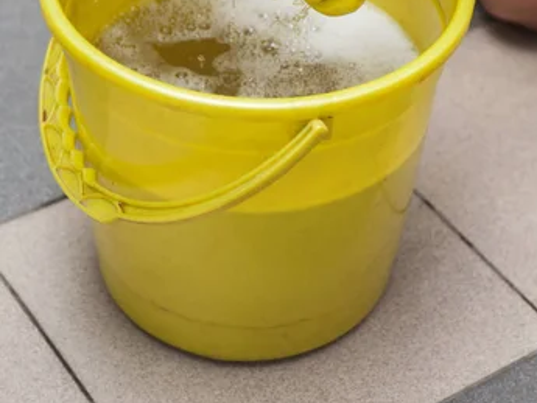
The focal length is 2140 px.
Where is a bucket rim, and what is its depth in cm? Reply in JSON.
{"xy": [249, 103], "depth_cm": 135.3}
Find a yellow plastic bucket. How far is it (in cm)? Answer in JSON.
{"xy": [231, 164], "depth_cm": 141.1}
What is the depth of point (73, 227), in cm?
165.9
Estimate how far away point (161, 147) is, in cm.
141.7
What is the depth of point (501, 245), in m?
1.675
